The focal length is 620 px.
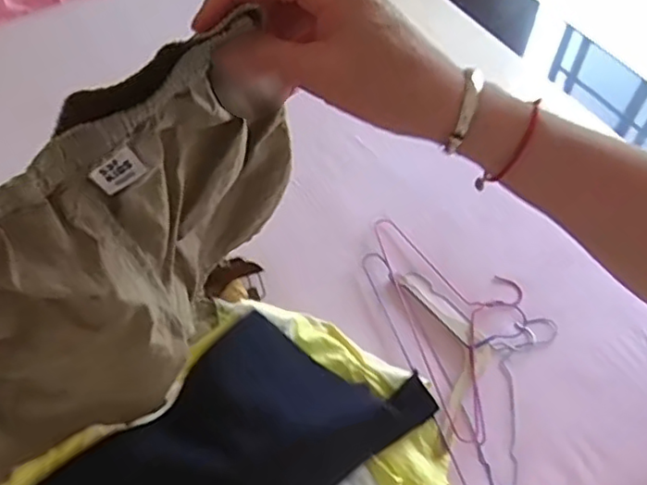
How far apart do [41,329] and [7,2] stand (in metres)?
1.256

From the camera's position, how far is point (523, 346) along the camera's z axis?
99.2 cm

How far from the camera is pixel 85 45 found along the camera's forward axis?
1.367m

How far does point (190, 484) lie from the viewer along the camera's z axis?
0.825 m

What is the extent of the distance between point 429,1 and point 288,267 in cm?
144.4

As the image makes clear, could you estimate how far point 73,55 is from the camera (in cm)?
135.2

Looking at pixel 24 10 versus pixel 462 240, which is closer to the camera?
pixel 462 240

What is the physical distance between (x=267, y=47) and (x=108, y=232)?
0.162 m

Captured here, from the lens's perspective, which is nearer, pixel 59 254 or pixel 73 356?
pixel 59 254

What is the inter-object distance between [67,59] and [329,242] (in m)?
0.715

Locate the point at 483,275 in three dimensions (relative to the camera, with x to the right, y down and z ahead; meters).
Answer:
(0.274, 0.056, 1.054)

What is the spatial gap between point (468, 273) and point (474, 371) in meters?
0.174

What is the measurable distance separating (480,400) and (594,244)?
667mm

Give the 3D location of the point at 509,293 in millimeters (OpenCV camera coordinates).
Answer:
(317, 87, 1045)

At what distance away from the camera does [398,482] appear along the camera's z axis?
0.866m

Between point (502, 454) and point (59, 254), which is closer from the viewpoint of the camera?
point (59, 254)

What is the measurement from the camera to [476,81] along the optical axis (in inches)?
12.34

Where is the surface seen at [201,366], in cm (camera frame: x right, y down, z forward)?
(-16.2, 16.5, 84.5)

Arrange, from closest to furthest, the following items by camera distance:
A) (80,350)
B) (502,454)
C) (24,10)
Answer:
(80,350) < (502,454) < (24,10)

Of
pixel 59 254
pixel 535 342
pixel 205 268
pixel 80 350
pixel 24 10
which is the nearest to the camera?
pixel 59 254

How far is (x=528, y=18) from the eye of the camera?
7.385 ft

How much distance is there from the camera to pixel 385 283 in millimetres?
1049

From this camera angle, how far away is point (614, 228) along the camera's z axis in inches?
12.57
